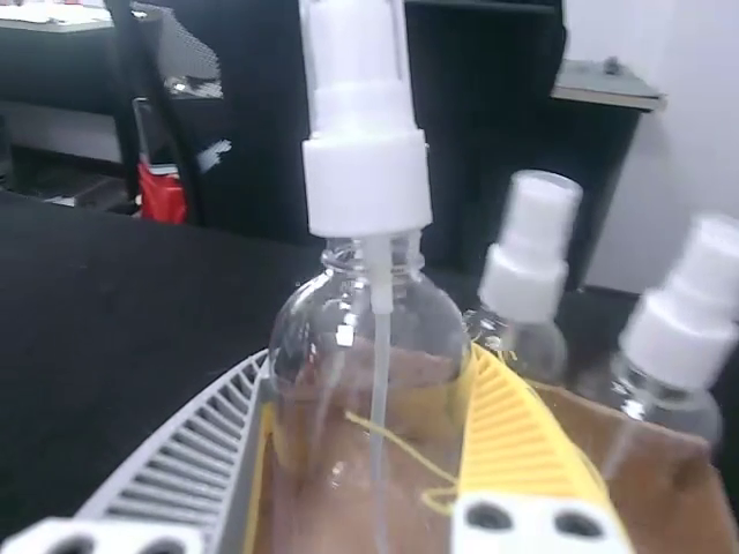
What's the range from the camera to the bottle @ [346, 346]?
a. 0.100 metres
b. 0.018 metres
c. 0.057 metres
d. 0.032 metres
a. 0.100 metres
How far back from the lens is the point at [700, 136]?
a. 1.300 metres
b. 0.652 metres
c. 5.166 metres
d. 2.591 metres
a. 1.300 metres
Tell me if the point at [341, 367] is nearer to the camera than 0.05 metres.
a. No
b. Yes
a. No
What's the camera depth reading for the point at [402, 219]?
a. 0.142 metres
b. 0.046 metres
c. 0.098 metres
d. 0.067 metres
c. 0.098 metres
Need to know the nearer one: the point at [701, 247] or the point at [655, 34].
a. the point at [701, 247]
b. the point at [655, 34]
a. the point at [701, 247]
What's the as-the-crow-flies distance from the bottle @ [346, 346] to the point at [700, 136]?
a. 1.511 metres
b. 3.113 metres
a. 1.511 metres
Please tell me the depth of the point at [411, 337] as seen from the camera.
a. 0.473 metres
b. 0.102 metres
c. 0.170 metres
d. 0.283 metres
b. 0.102 metres
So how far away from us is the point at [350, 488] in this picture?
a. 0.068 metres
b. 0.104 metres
b. 0.104 metres
